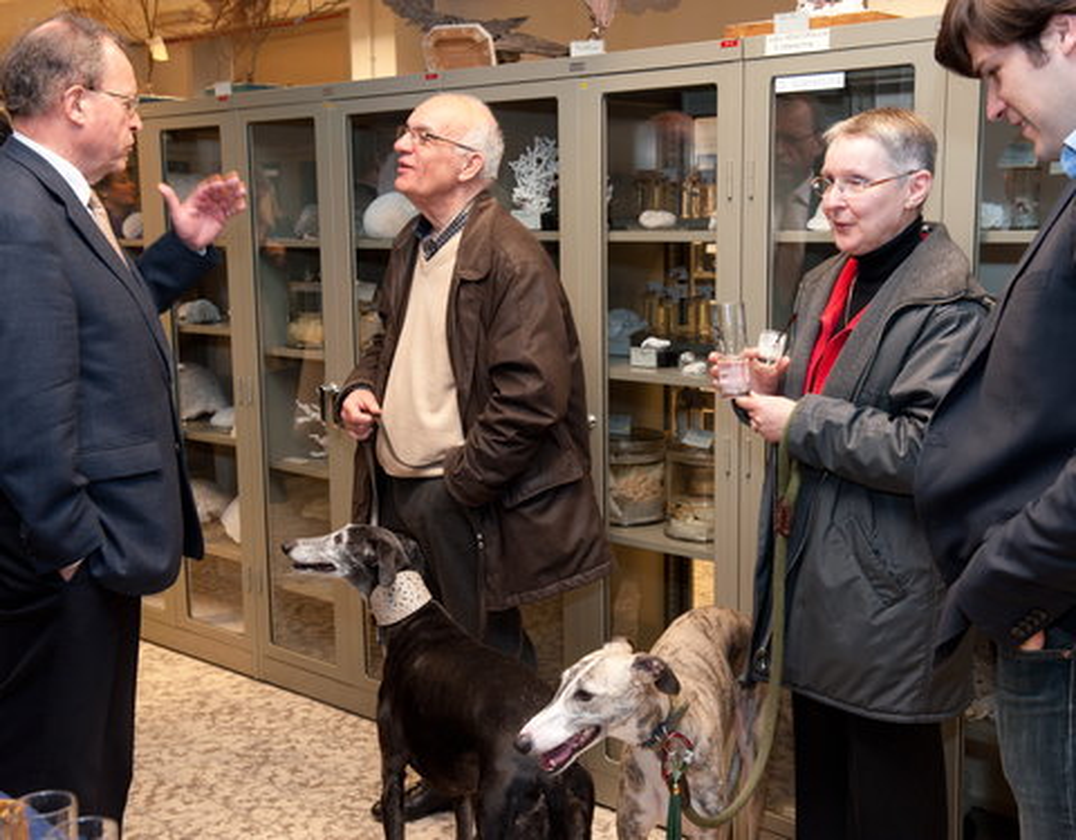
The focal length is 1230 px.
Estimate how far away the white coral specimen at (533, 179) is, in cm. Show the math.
Edge pixels: (540, 135), (540, 214)
Physical size ≈ 21.6 cm
Size in pixels = 214 - 135 = 79 px
Distance from the camera = focal length · physical size / size in pixels = 1230 · 21.6 / 79 = 336.3 cm
